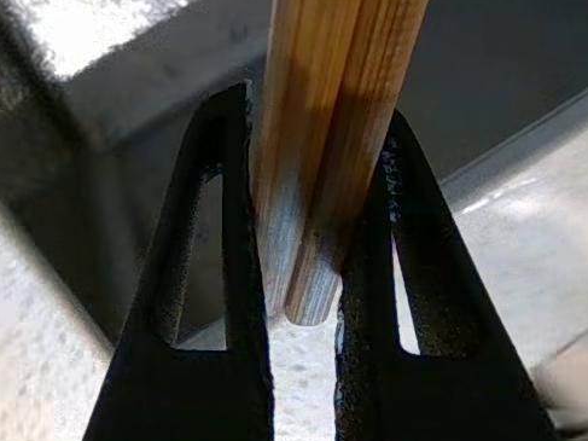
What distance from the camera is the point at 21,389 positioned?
288 millimetres

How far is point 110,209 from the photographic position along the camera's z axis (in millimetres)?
404

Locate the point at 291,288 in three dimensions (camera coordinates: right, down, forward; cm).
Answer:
(-0.1, 1.0, 12.1)

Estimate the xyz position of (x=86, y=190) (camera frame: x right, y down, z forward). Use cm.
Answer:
(-11.2, -1.6, 41.5)

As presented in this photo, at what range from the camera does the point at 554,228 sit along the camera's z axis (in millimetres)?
357

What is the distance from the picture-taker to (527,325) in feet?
1.23

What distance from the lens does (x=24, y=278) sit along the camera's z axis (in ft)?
0.89

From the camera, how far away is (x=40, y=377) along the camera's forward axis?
0.29 metres

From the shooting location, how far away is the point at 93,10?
440mm

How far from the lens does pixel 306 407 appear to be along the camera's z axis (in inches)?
12.89

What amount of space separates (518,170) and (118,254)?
18.0cm

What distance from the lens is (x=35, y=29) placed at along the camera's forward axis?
43.0cm

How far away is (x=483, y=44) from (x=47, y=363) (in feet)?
0.84

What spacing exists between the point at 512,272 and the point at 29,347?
0.20 metres

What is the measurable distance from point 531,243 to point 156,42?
0.24m

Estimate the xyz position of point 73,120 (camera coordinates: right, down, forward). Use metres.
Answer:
(-0.131, -0.060, 0.454)
